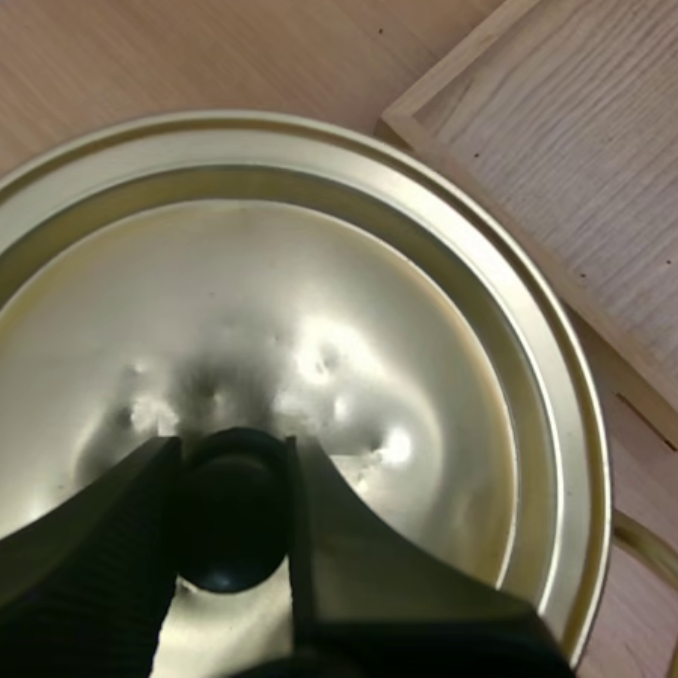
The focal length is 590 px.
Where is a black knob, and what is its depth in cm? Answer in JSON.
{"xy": [232, 544], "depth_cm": 11.6}
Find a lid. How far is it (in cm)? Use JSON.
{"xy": [256, 303], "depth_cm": 14.3}
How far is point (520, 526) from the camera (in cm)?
14.2
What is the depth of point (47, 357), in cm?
14.1
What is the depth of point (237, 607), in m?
0.14
